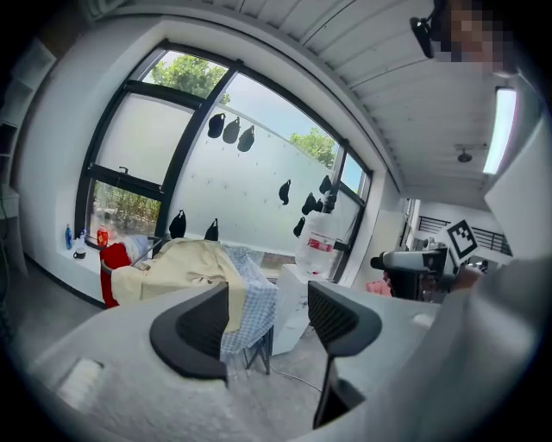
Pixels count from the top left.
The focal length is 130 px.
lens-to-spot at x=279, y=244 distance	1.48 m
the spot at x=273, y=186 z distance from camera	1.32 m
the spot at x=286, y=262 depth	1.59 m
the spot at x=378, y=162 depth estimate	1.71 m
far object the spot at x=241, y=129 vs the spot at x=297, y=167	the spot at x=297, y=167
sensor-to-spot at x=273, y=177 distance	1.30 m
